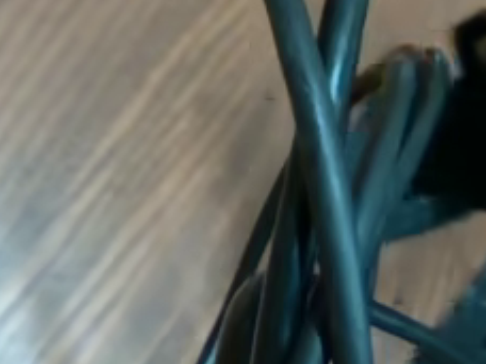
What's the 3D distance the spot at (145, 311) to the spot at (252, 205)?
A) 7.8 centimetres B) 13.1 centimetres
A)
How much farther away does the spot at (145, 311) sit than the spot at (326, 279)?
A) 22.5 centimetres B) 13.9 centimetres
A)
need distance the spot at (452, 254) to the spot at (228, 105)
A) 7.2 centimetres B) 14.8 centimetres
B)
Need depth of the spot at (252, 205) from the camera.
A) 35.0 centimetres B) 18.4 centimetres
A)
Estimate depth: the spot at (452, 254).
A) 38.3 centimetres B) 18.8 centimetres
A)
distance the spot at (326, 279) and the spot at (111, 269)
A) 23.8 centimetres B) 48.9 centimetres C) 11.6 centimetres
A)
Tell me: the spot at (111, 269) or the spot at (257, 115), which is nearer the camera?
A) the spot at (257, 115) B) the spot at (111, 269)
B)
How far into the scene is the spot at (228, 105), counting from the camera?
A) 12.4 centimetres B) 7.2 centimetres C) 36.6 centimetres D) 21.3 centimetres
C)
